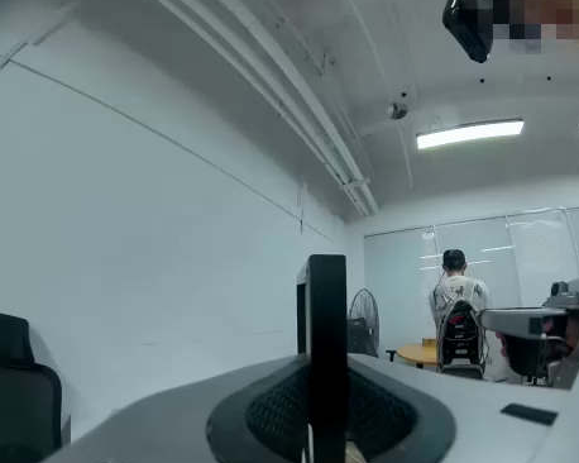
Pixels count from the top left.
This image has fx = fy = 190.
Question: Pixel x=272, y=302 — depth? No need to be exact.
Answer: About 1.4 metres

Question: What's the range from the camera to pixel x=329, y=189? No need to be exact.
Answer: About 2.7 metres

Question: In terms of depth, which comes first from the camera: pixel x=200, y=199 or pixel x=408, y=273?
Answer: Pixel x=200, y=199

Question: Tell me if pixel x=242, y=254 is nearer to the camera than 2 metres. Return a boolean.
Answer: True

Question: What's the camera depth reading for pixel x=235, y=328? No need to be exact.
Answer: About 1.1 metres

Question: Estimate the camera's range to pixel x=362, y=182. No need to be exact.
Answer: About 2.0 metres

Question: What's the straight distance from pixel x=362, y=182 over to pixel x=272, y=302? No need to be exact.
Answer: About 1.6 metres

